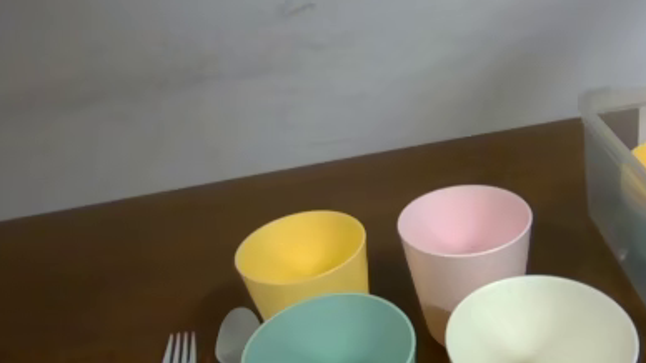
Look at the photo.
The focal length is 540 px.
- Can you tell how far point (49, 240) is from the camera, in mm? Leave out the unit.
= 606
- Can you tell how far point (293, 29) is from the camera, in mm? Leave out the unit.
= 572
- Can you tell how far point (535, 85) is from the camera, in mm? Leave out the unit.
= 586
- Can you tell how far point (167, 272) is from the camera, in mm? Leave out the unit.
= 489
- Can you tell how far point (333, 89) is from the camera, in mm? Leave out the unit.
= 597
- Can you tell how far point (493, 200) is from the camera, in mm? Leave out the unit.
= 326
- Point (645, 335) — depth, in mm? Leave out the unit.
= 302
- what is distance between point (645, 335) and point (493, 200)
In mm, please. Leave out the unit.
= 121
